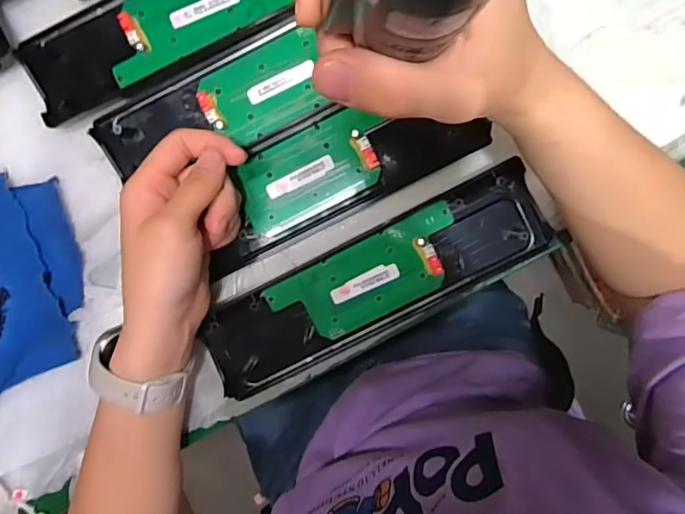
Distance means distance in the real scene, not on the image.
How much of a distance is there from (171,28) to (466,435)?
33.1cm

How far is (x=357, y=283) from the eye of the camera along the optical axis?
0.35 m

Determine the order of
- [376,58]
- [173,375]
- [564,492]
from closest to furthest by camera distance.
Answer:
[376,58], [564,492], [173,375]

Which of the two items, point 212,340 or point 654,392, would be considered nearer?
point 654,392

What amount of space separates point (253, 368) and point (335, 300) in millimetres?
78

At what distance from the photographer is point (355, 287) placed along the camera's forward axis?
0.35 m

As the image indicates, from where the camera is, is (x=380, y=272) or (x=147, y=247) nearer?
(x=147, y=247)

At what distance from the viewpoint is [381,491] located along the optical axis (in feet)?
1.05

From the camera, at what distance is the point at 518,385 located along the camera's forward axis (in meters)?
0.47

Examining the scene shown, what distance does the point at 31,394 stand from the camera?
0.38 meters

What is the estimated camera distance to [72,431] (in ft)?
1.23

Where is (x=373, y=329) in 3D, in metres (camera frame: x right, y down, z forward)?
(0.022, 0.052, 0.365)

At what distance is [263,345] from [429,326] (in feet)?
0.81

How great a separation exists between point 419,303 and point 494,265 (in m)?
0.06

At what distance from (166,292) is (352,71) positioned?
0.568ft

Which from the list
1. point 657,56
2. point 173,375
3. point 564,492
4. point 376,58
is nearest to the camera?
point 376,58

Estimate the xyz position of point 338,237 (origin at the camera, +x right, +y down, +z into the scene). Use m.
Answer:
(-0.003, -0.014, 0.366)

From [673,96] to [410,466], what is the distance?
300 mm

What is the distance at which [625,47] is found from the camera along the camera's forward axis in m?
0.35

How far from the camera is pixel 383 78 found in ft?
0.54

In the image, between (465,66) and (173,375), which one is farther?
(173,375)

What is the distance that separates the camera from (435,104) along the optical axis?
173 millimetres

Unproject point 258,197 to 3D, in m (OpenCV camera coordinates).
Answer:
(-0.058, -0.041, 0.353)
